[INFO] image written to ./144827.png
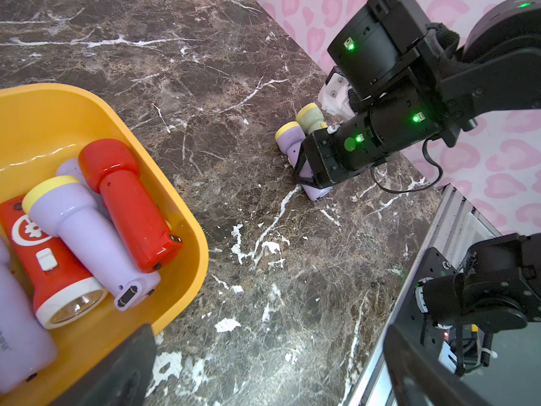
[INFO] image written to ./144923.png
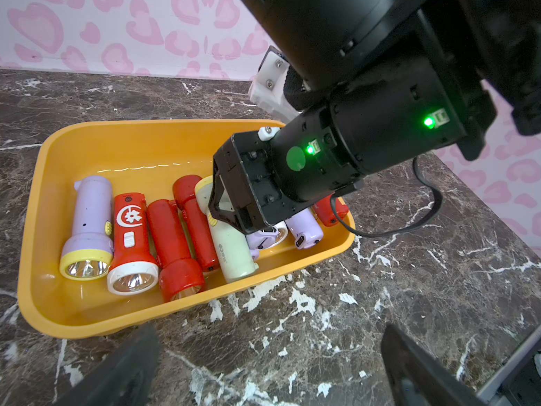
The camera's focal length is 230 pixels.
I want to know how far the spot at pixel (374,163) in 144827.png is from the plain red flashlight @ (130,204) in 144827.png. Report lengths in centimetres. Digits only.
25.8

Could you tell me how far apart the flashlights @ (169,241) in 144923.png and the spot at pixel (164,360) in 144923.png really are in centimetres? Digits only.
11.4

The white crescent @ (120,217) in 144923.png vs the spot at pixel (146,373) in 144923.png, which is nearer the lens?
spot at pixel (146,373) in 144923.png

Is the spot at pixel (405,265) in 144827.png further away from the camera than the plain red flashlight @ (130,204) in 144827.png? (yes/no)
Yes

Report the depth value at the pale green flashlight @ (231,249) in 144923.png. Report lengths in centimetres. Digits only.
25.2

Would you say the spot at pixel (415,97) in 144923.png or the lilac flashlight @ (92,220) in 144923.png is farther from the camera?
lilac flashlight @ (92,220) in 144923.png

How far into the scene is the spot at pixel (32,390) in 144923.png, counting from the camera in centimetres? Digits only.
19.9

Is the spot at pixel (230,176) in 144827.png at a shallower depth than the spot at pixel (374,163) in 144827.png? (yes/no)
No

